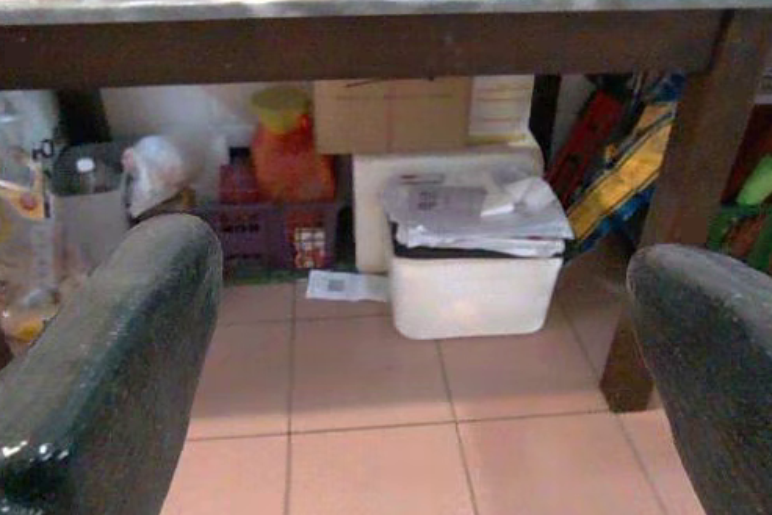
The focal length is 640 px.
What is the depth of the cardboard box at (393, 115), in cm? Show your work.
Actual span ~ 30.3 cm
Opposite edges: (315, 117), (469, 115)
Span in pixels = sqrt((469 - 315)**2 + (117 - 115)**2) = 154 px
Depth = focal length * actual span / span in pixels = 640 * 30.3 / 154 = 125.9 cm
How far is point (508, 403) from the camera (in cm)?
112.5
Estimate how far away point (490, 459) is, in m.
1.029
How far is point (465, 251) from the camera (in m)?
1.114
